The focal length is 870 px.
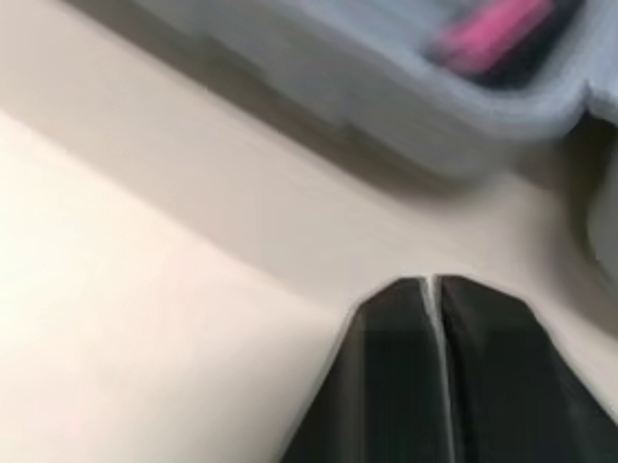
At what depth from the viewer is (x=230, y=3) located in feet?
0.413

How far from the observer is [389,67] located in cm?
11.9

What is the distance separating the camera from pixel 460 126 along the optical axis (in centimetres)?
12.1

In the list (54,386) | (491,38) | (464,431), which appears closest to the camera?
(464,431)

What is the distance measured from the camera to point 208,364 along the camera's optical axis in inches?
4.21

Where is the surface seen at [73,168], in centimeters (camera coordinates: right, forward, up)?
(-3.2, 12.0, 0.9)

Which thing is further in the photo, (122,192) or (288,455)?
(122,192)

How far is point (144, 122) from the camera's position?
12.7 centimetres

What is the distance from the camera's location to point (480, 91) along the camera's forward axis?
0.121m

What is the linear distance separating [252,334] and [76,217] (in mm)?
28

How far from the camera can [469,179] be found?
13.2cm

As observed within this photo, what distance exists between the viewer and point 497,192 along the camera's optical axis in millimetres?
132

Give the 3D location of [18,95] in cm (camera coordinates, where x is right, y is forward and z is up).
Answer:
(-4.1, 12.5, 1.9)

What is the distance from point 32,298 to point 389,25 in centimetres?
7.0

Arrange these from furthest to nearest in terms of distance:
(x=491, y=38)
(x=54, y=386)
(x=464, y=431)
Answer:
(x=491, y=38) > (x=54, y=386) > (x=464, y=431)

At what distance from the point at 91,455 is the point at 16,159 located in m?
0.043

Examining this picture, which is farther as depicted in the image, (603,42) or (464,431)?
(603,42)

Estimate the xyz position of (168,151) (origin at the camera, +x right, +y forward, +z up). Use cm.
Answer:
(-1.9, 12.4, 1.1)

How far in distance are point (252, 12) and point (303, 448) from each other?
7.1cm

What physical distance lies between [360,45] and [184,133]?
0.028 meters

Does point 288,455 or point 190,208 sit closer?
point 288,455

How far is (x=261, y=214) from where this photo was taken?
121 millimetres
